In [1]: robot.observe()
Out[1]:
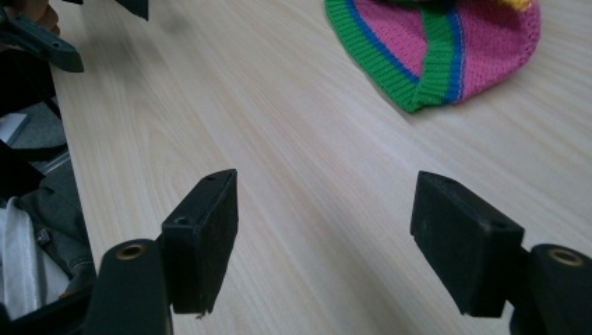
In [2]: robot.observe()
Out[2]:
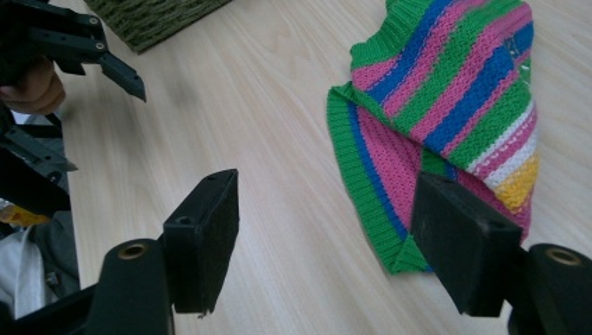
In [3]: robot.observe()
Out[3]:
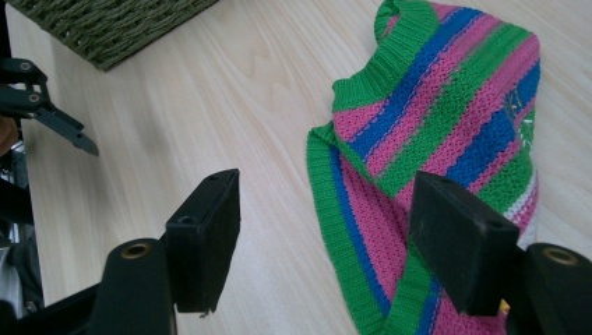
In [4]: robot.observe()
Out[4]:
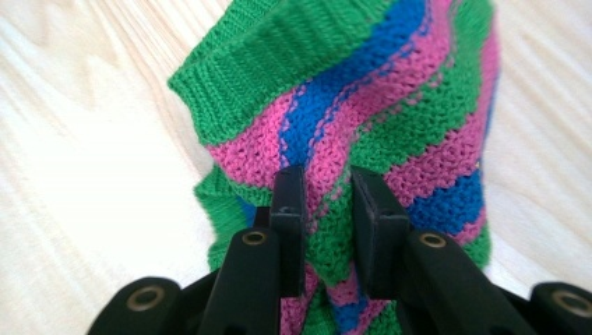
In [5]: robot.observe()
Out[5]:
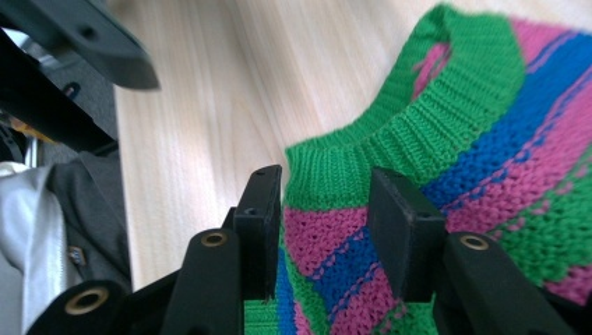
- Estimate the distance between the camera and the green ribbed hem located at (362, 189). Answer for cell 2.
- About 0.212 m.
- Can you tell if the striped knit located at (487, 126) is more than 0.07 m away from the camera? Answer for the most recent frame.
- yep
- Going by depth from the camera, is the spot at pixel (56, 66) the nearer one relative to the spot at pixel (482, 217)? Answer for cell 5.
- nope
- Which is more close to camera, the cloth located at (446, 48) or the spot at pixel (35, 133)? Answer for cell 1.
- The cloth located at (446, 48) is closer to the camera.
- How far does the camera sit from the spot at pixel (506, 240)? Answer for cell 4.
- 0.132 m, roughly.
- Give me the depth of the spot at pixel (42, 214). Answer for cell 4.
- Estimated at 0.137 m.
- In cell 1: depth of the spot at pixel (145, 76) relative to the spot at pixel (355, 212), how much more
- It's 0.109 m farther away.
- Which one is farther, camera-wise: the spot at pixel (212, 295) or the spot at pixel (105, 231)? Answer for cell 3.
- Farther: the spot at pixel (105, 231)
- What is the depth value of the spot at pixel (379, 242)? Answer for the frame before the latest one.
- It's about 0.070 m away.
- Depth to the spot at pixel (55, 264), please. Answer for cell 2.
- Roughly 0.359 m from the viewpoint.
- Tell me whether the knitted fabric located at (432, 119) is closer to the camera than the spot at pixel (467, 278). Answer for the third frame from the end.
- nope
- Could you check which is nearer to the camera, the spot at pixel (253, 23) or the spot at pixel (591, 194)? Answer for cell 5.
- The nearer one is the spot at pixel (591, 194).
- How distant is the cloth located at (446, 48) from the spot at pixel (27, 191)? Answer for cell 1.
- The distance is about 0.599 m.
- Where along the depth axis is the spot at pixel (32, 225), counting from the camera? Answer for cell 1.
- Maybe 0.324 m.
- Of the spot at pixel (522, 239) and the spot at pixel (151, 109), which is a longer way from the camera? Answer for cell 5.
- The spot at pixel (151, 109) is the more distant one.
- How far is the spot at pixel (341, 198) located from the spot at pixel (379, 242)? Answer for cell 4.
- Just about 0.021 m.
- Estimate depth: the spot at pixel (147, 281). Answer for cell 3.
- I'd estimate 0.057 m.
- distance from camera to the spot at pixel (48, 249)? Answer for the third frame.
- 0.259 m from the camera.
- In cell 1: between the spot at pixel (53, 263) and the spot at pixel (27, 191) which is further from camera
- Farther: the spot at pixel (27, 191)
